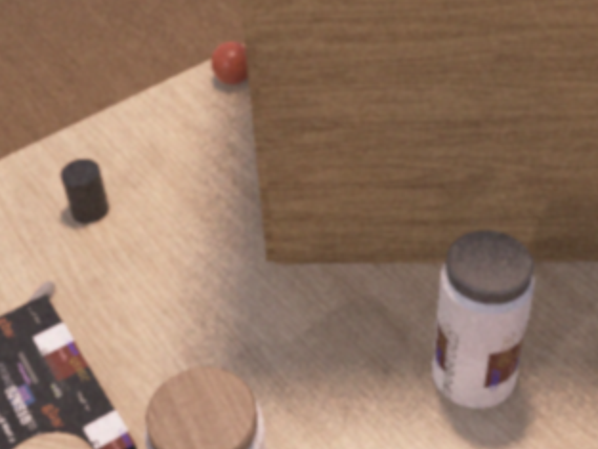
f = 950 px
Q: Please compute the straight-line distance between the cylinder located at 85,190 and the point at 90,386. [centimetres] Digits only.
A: 21.2
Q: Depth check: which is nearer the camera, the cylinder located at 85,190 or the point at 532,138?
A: point at 532,138
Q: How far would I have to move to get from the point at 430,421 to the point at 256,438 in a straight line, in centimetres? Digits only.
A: 16.4
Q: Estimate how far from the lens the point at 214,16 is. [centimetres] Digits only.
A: 251.3
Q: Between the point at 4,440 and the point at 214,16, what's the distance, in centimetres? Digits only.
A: 194.2
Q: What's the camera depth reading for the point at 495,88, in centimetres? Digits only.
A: 71.3
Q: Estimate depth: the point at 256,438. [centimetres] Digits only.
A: 64.9
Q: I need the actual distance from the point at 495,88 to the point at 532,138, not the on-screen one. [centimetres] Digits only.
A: 6.0
